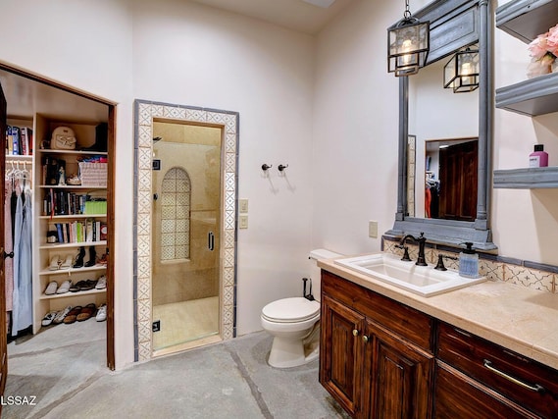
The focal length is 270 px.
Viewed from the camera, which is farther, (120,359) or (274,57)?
(274,57)

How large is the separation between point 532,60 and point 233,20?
7.39 feet

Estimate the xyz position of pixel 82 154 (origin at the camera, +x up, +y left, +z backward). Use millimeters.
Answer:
(636, 2275, -3039)

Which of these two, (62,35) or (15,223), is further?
(15,223)

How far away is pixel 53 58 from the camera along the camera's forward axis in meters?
1.57

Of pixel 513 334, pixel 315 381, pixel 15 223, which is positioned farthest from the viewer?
pixel 15 223

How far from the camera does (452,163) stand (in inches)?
65.4

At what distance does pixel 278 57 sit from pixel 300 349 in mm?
2707

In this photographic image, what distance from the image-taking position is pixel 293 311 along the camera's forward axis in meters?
2.20

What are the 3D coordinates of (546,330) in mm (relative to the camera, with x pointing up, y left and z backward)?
(-392, -866, -931)

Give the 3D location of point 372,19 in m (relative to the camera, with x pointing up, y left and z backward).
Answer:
(1.50, -0.73, -2.19)

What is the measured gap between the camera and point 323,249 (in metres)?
2.69

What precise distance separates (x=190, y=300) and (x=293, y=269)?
1.28m

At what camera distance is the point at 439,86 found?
1.74 m

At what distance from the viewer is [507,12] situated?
1180 mm

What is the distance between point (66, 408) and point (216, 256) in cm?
156

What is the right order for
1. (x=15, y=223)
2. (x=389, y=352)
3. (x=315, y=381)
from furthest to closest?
(x=15, y=223) → (x=315, y=381) → (x=389, y=352)

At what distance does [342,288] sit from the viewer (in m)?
1.63

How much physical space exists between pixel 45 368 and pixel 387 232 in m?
2.83

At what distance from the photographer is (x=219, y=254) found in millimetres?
2653

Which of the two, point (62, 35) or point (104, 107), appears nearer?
point (62, 35)

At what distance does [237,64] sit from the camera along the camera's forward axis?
8.24 ft

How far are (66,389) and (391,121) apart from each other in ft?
9.91
